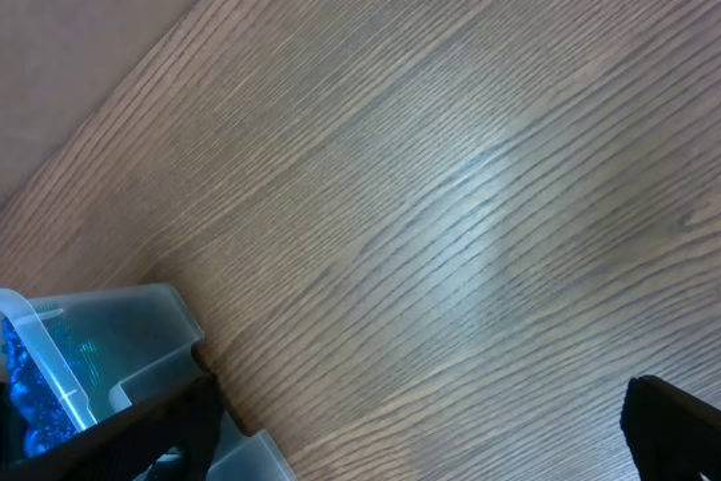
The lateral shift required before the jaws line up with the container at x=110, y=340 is 9.5 inches to the left.
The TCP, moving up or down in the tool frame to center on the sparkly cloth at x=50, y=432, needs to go 7.0 inches down.
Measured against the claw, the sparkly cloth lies left.
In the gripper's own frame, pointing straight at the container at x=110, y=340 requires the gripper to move down.
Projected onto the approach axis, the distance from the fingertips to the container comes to 7.7 inches.
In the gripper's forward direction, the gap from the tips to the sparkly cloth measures 5.7 inches.
